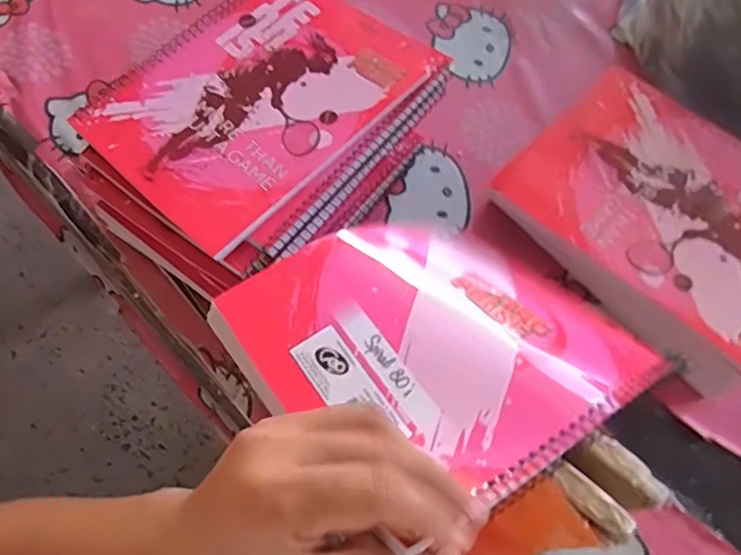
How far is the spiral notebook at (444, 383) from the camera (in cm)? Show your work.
Endpoints: (210, 310), (667, 372)
True span ≈ 22.8 cm
Span in the image = sqrt((667 - 210)^2 + (372 - 310)^2) = 461 px
Focal length ≈ 580 px
Distance from the camera = focal length * true span / span in the image = 580 * 22.8 / 461 = 28.7 cm
